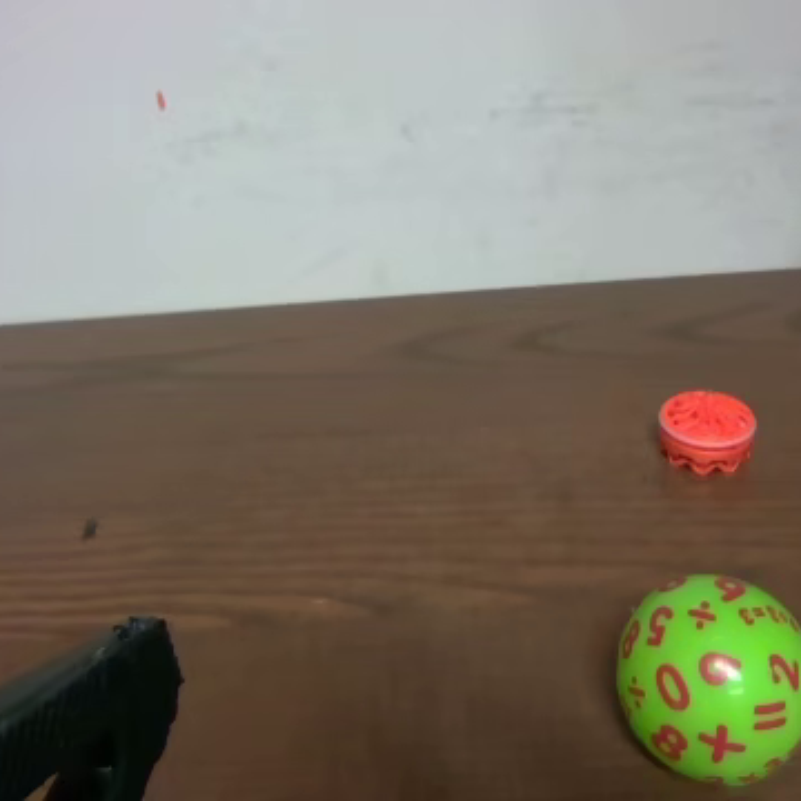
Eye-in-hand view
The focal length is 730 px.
<question>If the gripper heads right from where it is now, is it moving away from the orange disc?
(1) Yes
(2) No</question>
<answer>(2)</answer>
<question>Toward the green ball: does the orange disc go closer to the camera or farther from the camera?
(1) farther
(2) closer</question>
<answer>(2)</answer>
<question>Relative to the green ball, is the gripper on the right or the left in this photo?
(1) right
(2) left</question>
<answer>(2)</answer>
<question>Tell me whether the orange disc needs to go down or up in the image to reach the green ball.
(1) up
(2) down</question>
<answer>(2)</answer>
